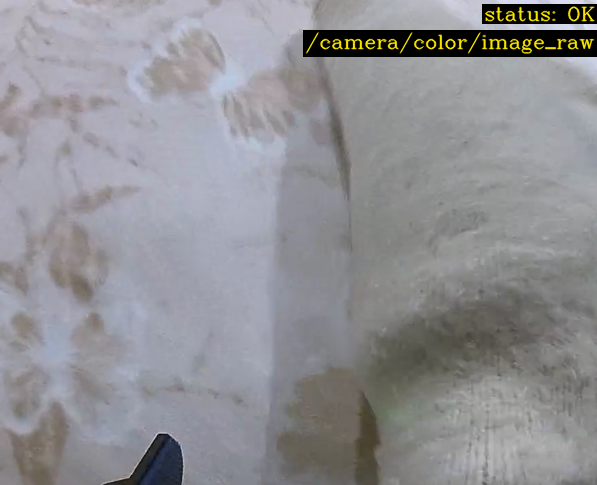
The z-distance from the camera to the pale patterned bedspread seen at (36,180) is 155 mm.
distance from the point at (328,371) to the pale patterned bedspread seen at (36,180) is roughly 145 mm
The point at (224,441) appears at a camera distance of 126 mm.
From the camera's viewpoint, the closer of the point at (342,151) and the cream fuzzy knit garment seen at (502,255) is the cream fuzzy knit garment seen at (502,255).
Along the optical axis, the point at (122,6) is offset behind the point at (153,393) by 106 mm.
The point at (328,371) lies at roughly 146 mm from the camera.
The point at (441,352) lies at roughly 93 mm from the camera.
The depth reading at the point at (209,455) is 123 mm.
